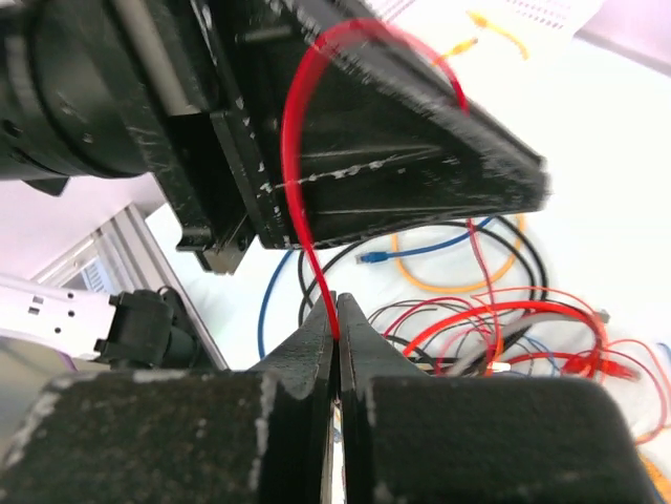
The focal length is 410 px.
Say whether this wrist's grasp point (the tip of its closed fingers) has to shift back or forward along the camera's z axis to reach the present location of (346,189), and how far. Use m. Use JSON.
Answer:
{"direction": "back", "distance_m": 0.021}

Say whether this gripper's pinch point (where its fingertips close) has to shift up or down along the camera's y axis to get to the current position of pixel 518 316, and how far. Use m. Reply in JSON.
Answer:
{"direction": "down", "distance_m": 0.054}

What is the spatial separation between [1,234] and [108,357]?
37.6cm

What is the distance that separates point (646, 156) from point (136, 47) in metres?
0.603

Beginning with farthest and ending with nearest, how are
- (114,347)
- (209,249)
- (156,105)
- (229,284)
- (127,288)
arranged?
(127,288) > (229,284) > (114,347) > (209,249) > (156,105)

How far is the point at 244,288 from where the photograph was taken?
0.572m

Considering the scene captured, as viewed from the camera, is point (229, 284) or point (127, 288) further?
point (127, 288)

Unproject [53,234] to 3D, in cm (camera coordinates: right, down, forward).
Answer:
(-46.7, -3.2, 66.2)

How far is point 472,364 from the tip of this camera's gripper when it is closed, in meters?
0.340

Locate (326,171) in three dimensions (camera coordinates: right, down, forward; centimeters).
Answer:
(-0.4, -2.4, 12.1)

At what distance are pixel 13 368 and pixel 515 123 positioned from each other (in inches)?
31.64

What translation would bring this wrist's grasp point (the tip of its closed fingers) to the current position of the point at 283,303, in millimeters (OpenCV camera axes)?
(-74, 49, 395)

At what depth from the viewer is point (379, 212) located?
0.132 m

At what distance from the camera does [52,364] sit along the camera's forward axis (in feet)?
1.933

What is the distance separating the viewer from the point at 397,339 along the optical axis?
0.470 meters

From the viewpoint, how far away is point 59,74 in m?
0.110

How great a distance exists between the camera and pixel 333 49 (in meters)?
0.096

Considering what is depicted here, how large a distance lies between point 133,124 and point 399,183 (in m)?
0.074

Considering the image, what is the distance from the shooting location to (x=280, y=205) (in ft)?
0.411

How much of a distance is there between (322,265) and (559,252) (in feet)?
0.961

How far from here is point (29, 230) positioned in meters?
0.635

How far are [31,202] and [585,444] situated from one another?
2.485 ft

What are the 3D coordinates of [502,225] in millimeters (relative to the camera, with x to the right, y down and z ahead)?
(204, -37, 514)

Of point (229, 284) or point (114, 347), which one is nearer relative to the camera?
point (114, 347)

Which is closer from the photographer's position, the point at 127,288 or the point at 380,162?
the point at 380,162

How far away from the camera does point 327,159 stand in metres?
0.120

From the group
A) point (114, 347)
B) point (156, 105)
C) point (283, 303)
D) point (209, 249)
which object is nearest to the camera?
point (156, 105)
